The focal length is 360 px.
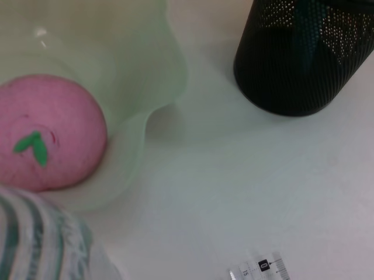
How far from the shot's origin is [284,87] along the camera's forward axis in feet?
0.753

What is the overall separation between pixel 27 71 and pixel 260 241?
0.192 metres

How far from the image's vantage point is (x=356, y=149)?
24.3 centimetres

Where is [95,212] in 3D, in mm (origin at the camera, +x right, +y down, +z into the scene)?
(-51, 42, 210)

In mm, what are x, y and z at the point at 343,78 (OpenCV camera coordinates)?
(100, -39, 223)

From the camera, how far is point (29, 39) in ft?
0.859

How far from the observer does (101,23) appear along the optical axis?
0.248 m

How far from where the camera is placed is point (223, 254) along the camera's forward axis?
0.204 metres

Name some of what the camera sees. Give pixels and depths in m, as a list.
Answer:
- pen holder (303,52): 0.204 m

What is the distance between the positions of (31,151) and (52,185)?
22 millimetres

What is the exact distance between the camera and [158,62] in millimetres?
219

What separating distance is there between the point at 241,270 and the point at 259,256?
0.013 metres

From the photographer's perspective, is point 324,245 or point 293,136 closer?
point 324,245

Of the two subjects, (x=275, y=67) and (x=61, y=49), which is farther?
(x=61, y=49)

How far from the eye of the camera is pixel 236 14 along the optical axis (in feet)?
0.957

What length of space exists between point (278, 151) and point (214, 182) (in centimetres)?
5.0

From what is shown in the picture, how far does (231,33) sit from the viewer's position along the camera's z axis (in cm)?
28.2

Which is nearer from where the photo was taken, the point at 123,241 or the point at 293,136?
the point at 123,241
